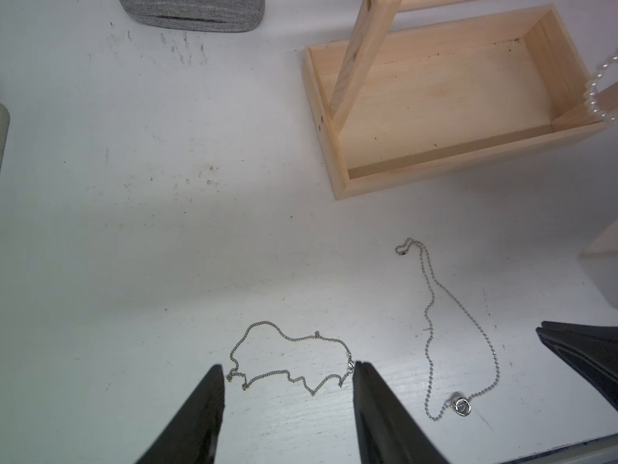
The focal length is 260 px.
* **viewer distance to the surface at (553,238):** 302 millimeters
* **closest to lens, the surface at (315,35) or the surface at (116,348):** the surface at (116,348)
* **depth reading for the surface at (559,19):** 314 millimeters
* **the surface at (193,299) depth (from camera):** 244 millimeters
